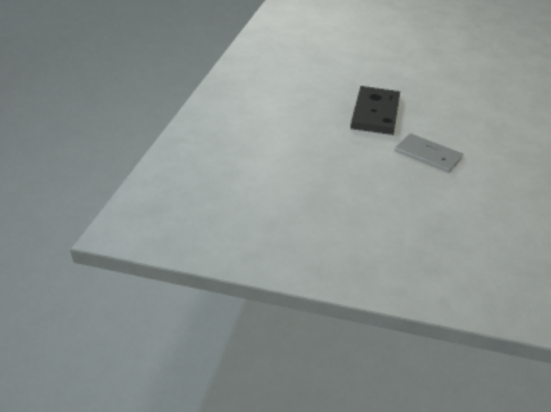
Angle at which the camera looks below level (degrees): 40 deg
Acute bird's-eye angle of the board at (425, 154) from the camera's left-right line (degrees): 37 deg
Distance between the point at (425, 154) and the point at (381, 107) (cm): 16.2 cm
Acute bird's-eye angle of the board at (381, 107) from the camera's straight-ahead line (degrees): 13 deg
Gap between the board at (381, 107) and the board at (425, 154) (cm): 2.6 cm
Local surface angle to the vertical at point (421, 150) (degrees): 89 deg
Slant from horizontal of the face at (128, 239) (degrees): 0 deg
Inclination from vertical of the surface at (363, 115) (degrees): 90 deg
